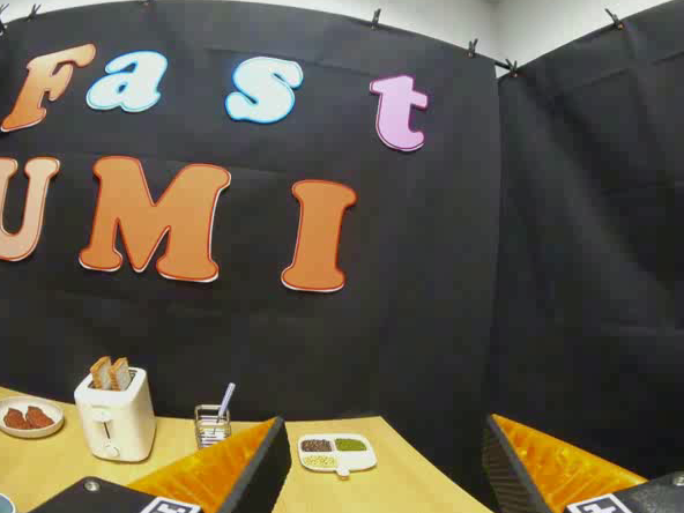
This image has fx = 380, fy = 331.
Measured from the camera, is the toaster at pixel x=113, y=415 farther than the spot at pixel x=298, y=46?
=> No.
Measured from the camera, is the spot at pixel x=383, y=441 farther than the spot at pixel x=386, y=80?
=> No.
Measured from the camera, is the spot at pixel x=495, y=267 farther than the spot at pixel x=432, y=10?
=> No.
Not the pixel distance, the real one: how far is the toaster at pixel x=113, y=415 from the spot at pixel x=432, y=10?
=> Roughly 183.6cm.
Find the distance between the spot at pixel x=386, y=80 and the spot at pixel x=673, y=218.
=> Roughly 90.9cm.
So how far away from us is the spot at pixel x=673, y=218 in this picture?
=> Roughly 57.5cm.
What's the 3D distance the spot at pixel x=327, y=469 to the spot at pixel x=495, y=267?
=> Roughly 79.1cm.
